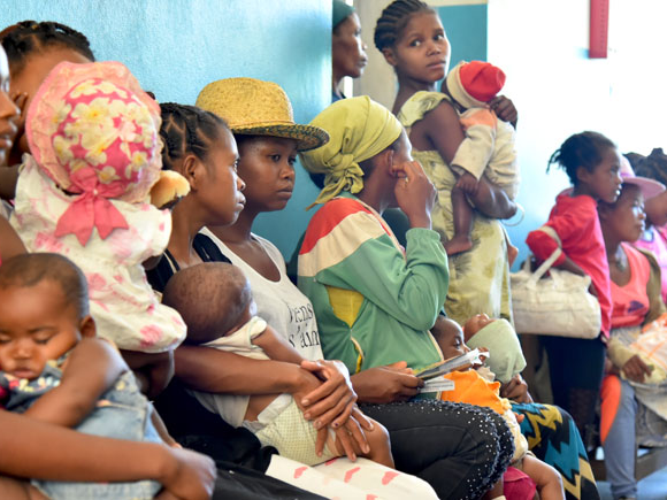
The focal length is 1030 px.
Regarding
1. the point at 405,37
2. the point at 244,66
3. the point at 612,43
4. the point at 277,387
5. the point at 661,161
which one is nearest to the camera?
the point at 277,387

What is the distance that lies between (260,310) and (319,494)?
0.64m

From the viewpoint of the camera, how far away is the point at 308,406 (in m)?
2.46

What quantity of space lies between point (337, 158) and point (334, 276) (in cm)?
51

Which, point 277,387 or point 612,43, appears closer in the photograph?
point 277,387

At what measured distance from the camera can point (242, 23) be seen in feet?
11.8

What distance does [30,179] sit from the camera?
6.79ft

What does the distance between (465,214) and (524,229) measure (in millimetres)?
2239

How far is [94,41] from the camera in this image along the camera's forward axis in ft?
9.06

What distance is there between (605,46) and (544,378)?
4.02 meters

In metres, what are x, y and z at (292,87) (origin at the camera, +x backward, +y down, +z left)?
(-4.00, -0.63, 0.16)

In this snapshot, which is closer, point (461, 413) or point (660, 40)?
point (461, 413)

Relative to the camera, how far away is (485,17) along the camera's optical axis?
5960 millimetres

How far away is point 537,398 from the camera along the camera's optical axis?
16.6 ft

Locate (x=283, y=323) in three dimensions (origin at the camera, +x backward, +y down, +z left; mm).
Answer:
(-2835, 204, 139)

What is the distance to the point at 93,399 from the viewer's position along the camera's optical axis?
65.2 inches

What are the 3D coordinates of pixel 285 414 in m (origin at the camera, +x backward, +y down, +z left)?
(-2.46, 0.40, 0.11)

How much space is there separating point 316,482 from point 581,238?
2.97 metres

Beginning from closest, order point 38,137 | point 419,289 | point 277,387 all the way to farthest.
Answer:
point 38,137
point 277,387
point 419,289

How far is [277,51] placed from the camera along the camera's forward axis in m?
3.86

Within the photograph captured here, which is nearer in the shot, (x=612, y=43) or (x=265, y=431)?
(x=265, y=431)

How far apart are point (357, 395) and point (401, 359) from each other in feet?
1.18

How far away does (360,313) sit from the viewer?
3185 mm
